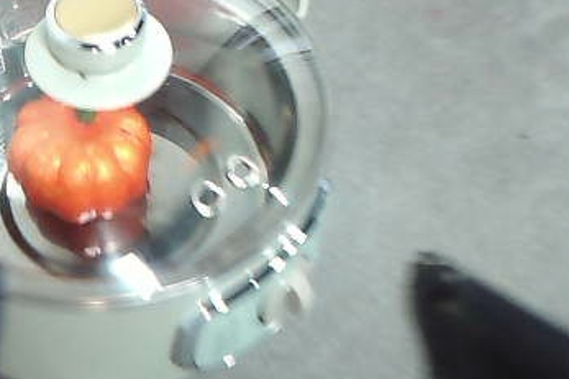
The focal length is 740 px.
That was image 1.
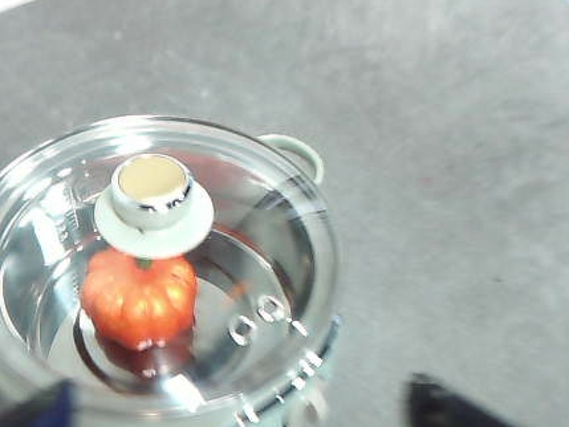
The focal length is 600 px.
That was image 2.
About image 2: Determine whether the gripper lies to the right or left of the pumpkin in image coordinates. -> right
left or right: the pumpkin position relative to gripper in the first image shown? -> left
